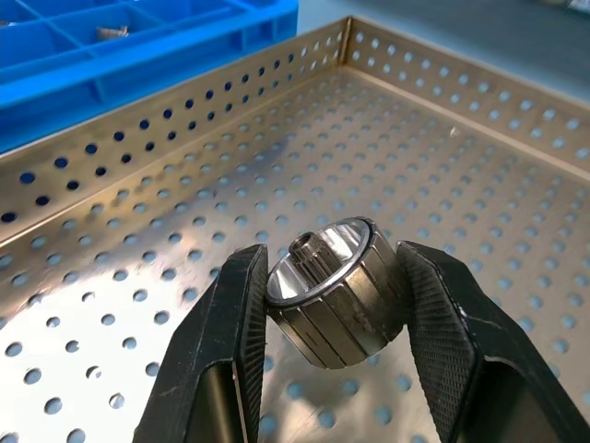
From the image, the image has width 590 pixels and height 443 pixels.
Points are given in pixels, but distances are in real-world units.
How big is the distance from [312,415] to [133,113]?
158 millimetres

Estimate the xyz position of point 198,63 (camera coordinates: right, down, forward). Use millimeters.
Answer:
(-52, -89, 201)

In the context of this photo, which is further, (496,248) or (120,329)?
(496,248)

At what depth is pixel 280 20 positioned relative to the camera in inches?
9.07

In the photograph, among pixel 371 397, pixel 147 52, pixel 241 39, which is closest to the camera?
pixel 371 397

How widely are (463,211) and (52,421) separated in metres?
0.207

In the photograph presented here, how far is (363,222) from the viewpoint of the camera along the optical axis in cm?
10.0

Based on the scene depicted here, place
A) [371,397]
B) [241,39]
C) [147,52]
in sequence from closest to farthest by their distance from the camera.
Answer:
[371,397]
[147,52]
[241,39]

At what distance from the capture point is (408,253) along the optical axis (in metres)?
0.095

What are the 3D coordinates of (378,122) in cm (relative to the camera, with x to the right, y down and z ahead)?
(6.0, -7.0, 25.1)

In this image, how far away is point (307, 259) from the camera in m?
0.096

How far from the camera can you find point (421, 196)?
20.6cm

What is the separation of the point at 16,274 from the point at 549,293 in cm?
24.2

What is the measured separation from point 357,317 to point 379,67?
0.249 metres

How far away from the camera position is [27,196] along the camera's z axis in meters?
0.159

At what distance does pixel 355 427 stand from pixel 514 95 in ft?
0.743

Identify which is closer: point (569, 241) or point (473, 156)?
point (569, 241)

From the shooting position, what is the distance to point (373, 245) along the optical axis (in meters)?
0.089

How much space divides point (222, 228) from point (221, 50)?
10.7 cm

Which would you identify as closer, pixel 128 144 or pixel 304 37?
pixel 128 144

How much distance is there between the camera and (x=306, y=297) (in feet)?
0.282

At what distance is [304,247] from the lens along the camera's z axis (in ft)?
0.321

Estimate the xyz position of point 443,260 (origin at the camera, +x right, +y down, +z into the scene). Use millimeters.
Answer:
(35, 9, 82)
